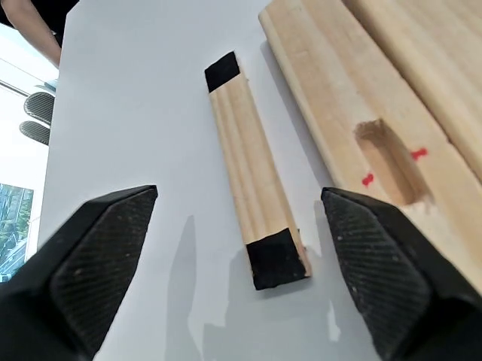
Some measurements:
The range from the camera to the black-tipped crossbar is 0.12m.
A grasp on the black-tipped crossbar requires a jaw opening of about 0.03m.
